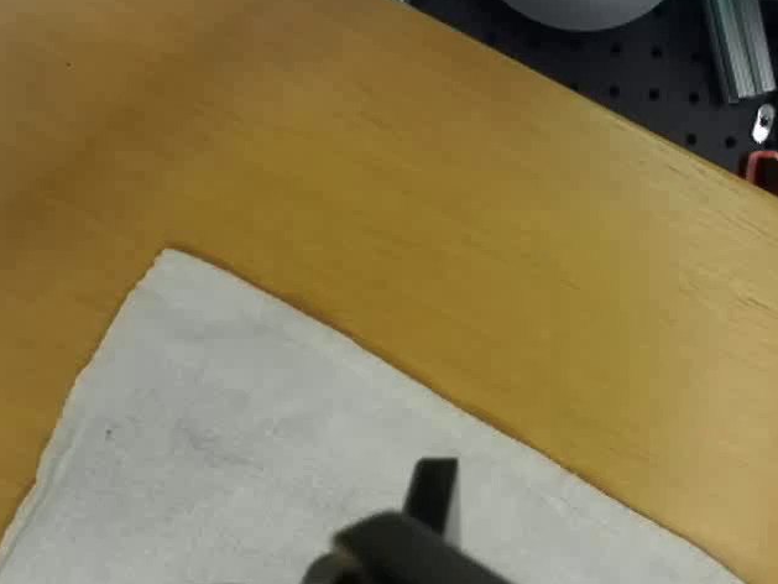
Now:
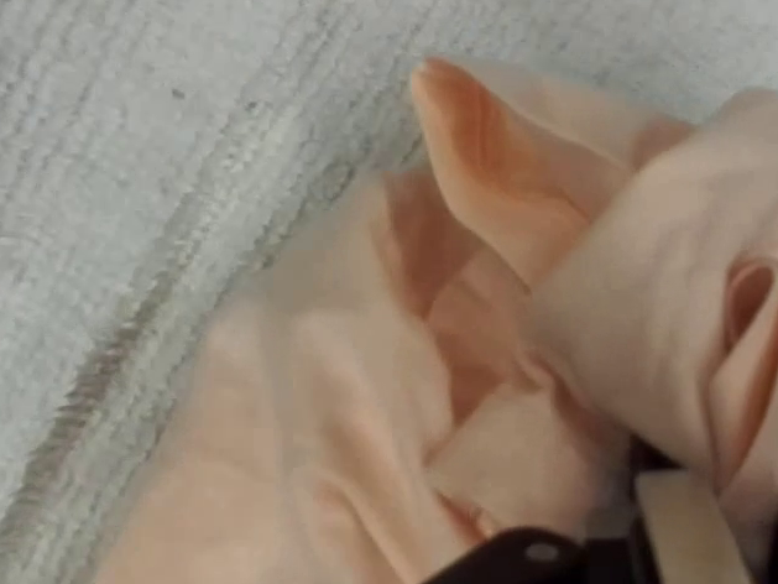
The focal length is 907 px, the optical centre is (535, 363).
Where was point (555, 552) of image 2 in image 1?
on the gripper
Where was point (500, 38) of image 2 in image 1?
out of view
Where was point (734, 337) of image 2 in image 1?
out of view
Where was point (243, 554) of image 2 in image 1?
out of view
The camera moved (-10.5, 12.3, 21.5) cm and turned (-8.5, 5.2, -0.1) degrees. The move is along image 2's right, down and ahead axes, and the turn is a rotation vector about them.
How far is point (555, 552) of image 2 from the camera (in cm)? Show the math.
Match in image 1: it moves with the camera, so can't triangulate
Depth: about 11.8 cm
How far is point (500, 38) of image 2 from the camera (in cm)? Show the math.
Match in image 1: out of view, so can't triangulate
Depth: about 21.2 cm
